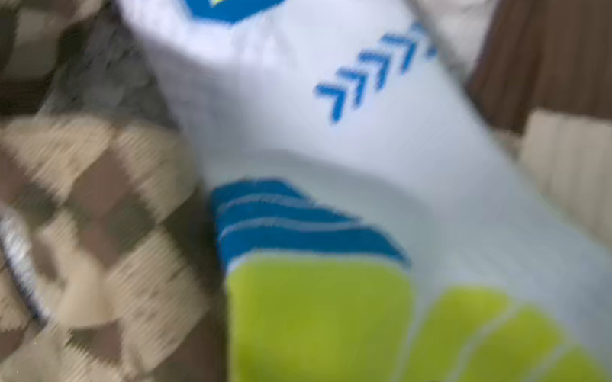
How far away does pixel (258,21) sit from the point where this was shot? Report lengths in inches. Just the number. 6.7
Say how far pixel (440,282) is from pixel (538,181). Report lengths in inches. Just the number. 1.6
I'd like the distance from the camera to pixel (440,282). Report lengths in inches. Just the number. 5.8
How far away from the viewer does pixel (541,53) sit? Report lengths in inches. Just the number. 6.0
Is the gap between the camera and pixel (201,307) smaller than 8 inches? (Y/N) Y
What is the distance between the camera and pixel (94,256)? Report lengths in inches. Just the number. 5.3
